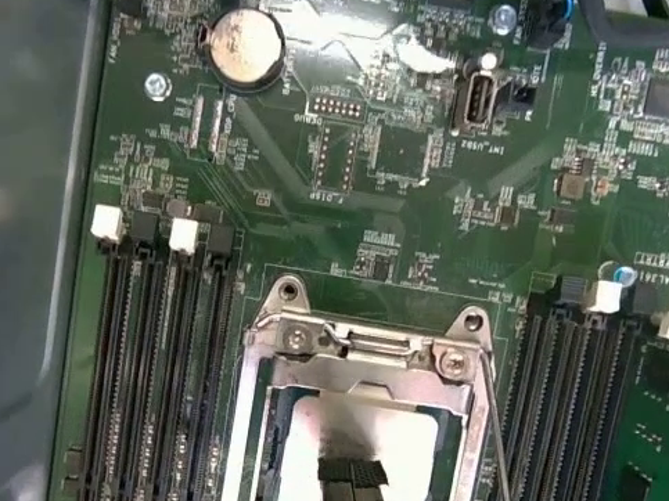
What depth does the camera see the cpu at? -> 16 centimeters
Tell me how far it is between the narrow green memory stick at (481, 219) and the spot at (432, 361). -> narrow green memory stick not visible
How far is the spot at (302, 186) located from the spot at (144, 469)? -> 10 centimeters
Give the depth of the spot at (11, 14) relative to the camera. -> 12 centimeters
